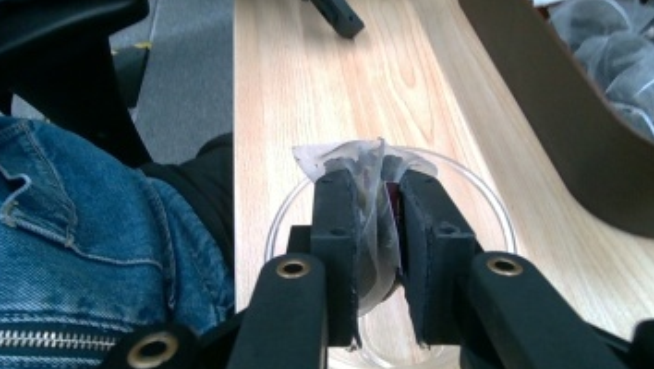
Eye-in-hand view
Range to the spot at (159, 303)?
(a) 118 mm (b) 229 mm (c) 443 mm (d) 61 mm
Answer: b
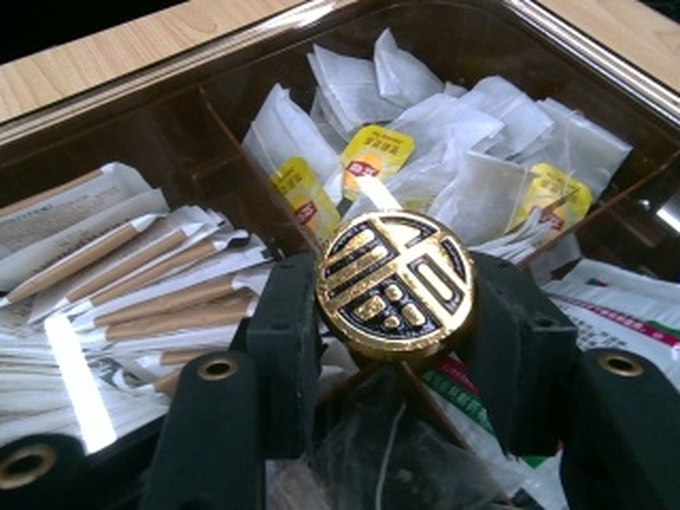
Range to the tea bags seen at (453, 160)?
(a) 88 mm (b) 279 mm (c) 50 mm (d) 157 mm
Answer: d
